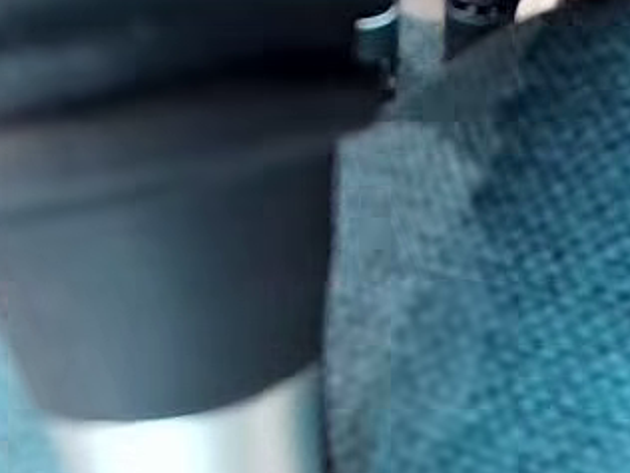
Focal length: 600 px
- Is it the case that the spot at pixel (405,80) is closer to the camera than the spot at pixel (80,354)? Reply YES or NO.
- NO
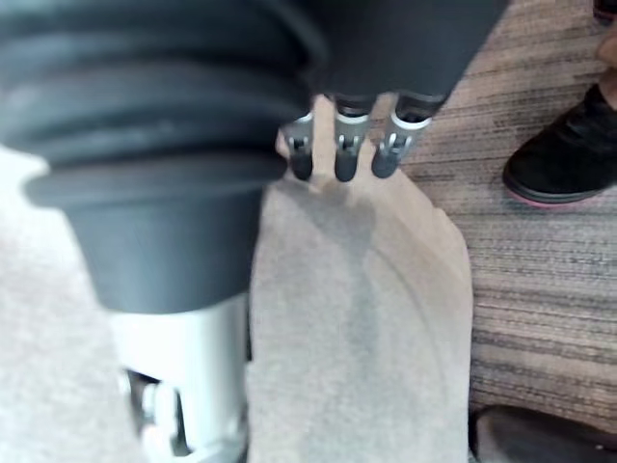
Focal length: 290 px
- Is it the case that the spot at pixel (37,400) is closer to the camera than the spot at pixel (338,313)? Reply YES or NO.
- YES
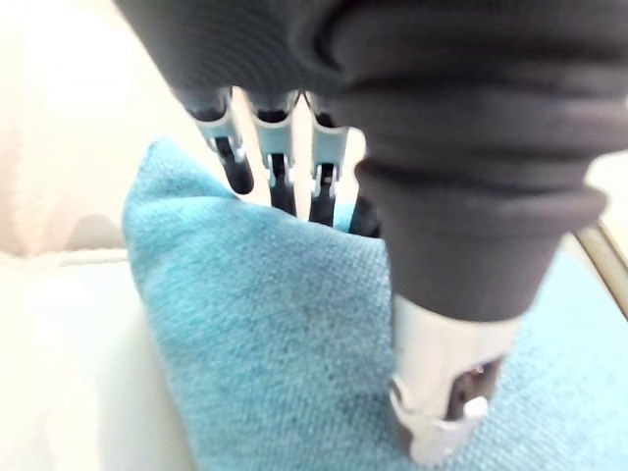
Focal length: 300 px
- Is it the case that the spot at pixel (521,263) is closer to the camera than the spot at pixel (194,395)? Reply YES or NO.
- YES
